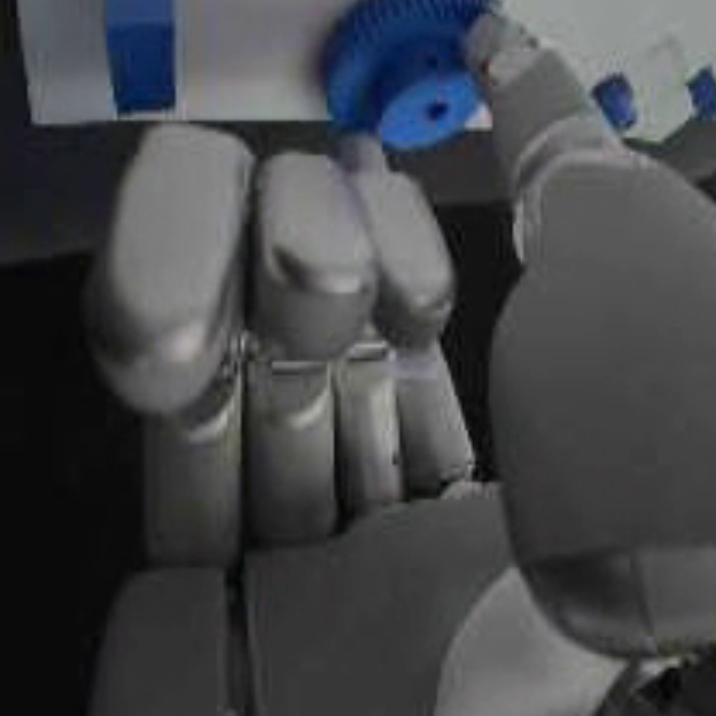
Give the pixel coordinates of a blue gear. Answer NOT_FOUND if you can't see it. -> (404, 56)
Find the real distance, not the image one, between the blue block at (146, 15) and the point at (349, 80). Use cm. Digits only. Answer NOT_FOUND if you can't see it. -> 6.3
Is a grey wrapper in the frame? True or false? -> false
